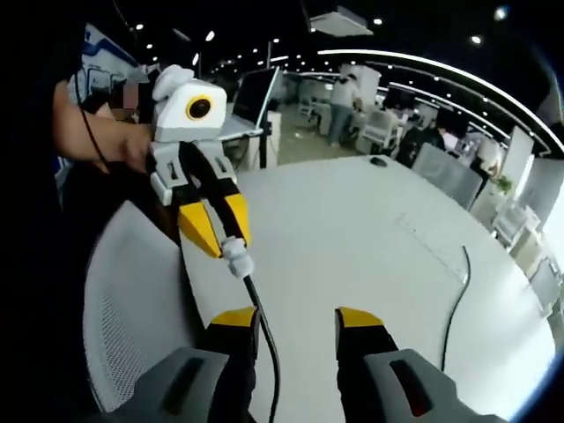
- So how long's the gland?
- 3.3 cm
